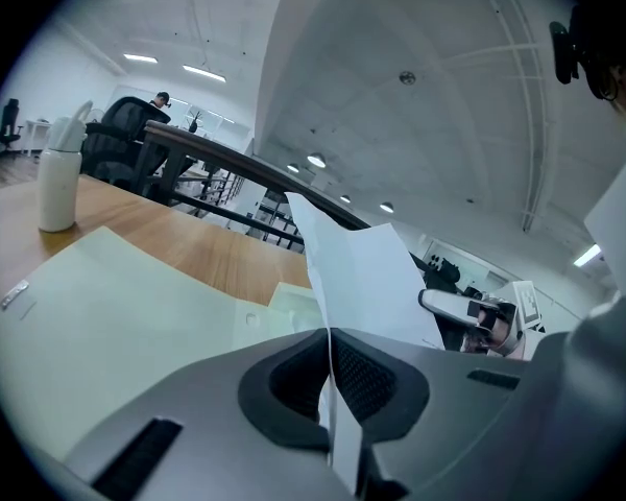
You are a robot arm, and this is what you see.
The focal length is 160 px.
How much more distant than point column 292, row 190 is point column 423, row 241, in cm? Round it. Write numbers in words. Four hundred ninety-nine centimetres.
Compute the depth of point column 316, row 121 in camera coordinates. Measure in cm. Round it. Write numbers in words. Three hundred forty-two centimetres.
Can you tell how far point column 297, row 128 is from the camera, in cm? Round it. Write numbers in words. Three hundred ninety centimetres.
